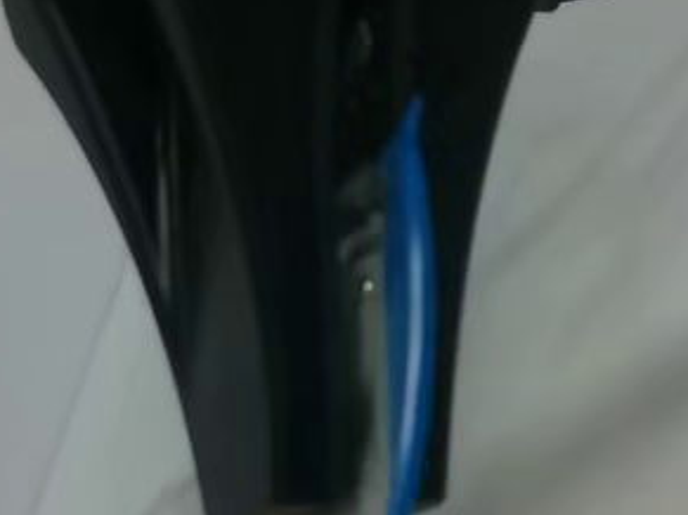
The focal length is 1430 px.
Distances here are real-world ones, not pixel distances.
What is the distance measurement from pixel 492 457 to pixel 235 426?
7.67 inches

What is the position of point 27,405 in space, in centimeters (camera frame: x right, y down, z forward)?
(-11.9, 5.6, 53.7)

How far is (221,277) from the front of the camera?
0.138 m

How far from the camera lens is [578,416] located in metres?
0.305

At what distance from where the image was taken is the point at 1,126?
537 millimetres

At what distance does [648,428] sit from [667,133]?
0.079m

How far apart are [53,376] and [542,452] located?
27.9cm

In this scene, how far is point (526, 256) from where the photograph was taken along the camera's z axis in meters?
0.355

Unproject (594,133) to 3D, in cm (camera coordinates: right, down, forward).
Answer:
(6.2, -3.1, 35.8)

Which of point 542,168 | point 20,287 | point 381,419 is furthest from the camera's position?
point 20,287

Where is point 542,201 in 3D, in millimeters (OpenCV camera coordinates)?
(50, -14, 362)

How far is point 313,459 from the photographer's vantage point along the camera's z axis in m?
0.129

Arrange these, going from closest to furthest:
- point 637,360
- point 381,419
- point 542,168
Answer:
point 381,419 → point 637,360 → point 542,168

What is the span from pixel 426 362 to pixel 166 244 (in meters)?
0.041

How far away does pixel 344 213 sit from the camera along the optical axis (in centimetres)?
13.3

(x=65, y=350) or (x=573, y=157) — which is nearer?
(x=573, y=157)

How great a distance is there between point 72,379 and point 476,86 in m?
0.429

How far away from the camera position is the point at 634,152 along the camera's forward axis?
0.339m

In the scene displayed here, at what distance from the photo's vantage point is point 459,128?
136 millimetres

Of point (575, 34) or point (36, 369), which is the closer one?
point (575, 34)

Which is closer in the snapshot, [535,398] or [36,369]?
[535,398]

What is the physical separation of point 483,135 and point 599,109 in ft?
0.764

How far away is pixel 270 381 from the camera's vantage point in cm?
12.9
